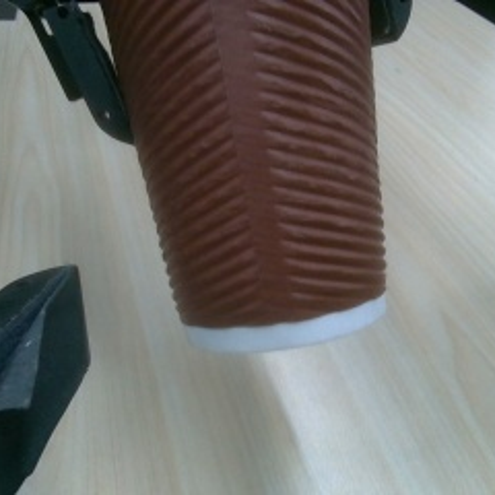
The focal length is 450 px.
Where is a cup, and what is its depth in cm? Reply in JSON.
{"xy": [269, 176], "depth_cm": 9.9}
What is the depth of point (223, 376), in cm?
19.8
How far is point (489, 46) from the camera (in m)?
0.492
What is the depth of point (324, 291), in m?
0.106
